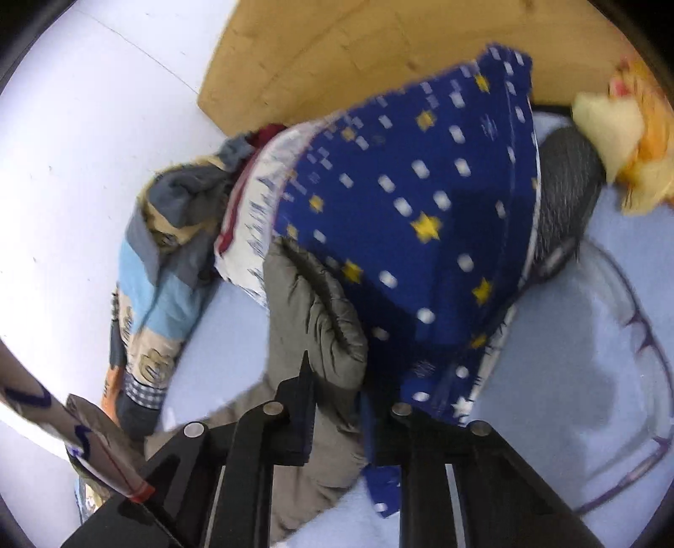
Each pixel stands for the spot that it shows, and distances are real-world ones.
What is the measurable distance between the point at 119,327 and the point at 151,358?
0.604 ft

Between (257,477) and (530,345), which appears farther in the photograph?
(530,345)

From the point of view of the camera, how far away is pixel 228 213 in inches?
19.01

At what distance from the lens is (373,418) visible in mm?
77

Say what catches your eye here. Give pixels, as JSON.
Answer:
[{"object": "blue star-patterned pillow", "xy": [413, 211]}, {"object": "bed sheet", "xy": [569, 380]}, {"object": "wooden headboard", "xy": [346, 55]}, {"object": "yellow-orange cloth", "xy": [624, 152]}]

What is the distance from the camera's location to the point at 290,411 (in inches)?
3.17

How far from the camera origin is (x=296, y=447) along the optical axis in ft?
0.217

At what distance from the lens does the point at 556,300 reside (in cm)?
13.4

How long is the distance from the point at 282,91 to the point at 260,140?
0.129 m

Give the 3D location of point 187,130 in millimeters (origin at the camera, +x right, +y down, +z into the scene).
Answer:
(-538, -595, 712)

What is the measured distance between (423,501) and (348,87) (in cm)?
51.4

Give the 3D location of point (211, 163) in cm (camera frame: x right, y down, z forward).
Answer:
(-26.5, -27.9, 47.1)

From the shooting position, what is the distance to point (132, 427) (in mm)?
401

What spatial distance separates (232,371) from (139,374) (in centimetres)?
29.5

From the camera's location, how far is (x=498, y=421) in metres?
0.124

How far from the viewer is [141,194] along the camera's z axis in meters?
0.369

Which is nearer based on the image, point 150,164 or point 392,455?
point 392,455
